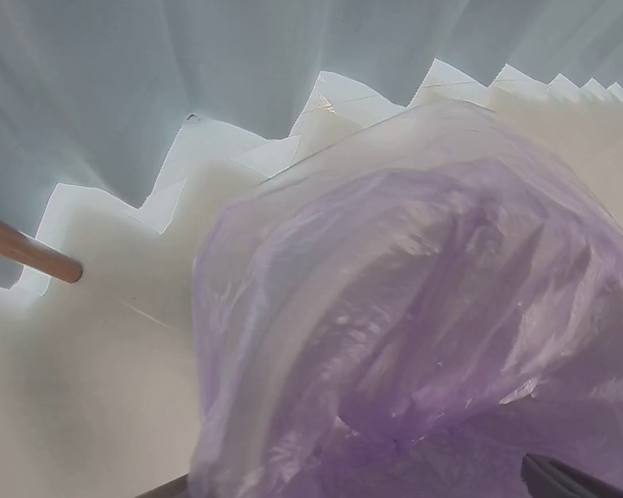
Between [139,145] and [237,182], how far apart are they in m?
0.13

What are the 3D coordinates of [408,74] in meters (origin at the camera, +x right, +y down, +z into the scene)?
(0.122, -0.247, 0.382)

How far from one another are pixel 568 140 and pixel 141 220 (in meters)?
0.83

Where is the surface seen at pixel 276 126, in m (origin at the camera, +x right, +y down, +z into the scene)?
(-0.045, -0.149, 0.364)

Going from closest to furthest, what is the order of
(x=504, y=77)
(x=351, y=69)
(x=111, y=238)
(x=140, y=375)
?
1. (x=140, y=375)
2. (x=111, y=238)
3. (x=351, y=69)
4. (x=504, y=77)

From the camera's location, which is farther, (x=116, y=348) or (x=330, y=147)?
(x=330, y=147)

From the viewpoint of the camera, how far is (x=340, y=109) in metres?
0.46

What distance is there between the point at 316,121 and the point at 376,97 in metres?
0.12

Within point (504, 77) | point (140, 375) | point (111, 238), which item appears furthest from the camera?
point (504, 77)

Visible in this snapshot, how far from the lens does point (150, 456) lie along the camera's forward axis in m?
0.26

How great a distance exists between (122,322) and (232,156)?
9.72 inches

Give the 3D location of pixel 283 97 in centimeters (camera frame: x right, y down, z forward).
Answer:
(-3.5, -17.0, 33.2)

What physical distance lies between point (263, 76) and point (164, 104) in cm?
11.6

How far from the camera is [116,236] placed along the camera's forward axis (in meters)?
0.36

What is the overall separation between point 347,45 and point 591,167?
0.59 m

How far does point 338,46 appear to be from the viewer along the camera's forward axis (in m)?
0.39

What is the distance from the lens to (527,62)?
0.49 metres

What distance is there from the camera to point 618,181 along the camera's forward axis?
0.50 m

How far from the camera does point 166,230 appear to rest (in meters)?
0.36

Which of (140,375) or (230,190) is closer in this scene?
(140,375)

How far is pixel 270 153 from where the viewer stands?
41.6cm

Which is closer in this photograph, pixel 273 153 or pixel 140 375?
pixel 140 375

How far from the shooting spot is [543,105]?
0.56 m
